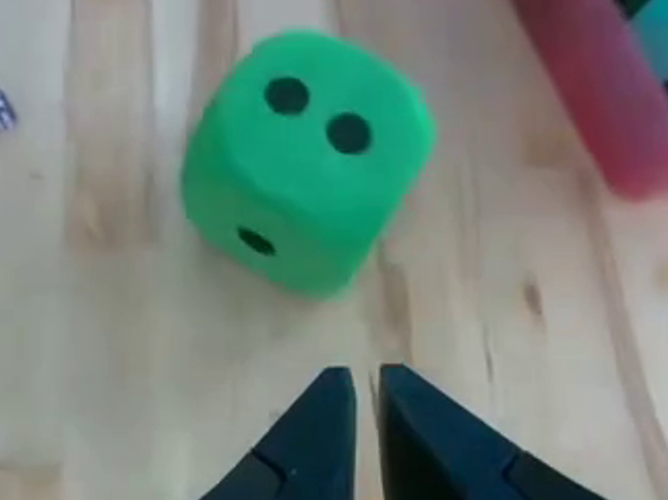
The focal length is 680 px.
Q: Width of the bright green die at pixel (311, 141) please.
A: 8 centimeters
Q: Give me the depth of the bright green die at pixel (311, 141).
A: 24 centimeters
